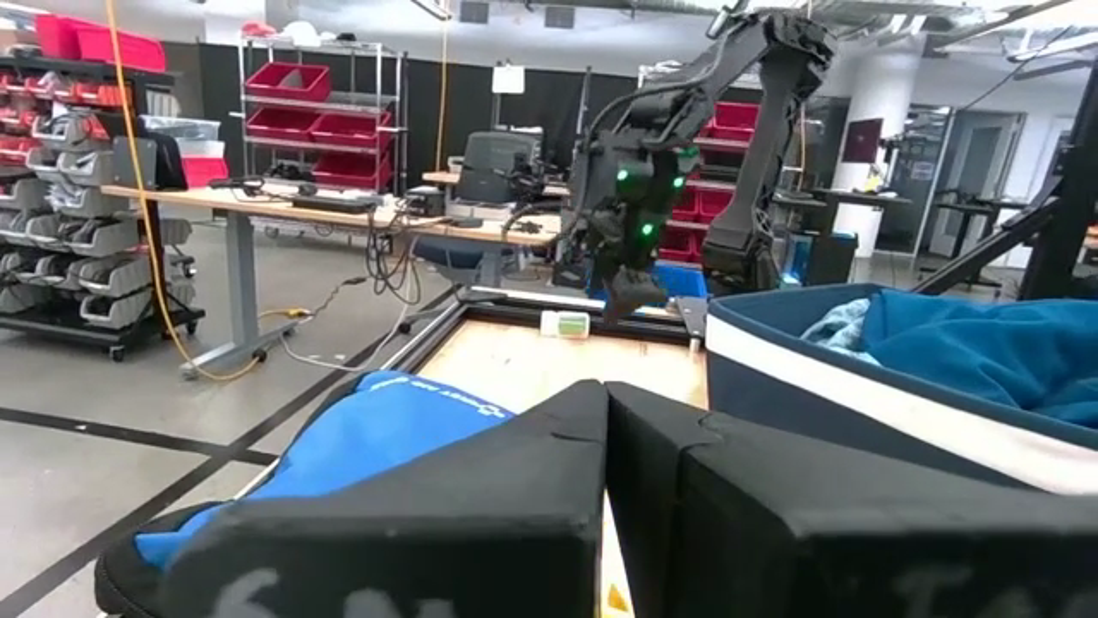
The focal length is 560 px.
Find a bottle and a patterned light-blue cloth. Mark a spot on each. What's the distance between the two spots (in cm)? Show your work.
Bottle: at (567, 325), depth ≈ 75.7 cm
Patterned light-blue cloth: at (832, 333), depth ≈ 53.5 cm
Difference in the image plane ≈ 25.2 cm
Depth difference = 75.7 - 53.5 = 22.2 cm
Distance = √(difference in the image plane² + depth difference²) = √(25.2² + 22.2²) = 33.6 cm
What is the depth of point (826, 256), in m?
3.539
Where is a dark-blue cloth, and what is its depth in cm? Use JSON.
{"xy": [1013, 352], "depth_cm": 35.2}
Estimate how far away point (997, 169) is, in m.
4.353
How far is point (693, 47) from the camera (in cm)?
465.6
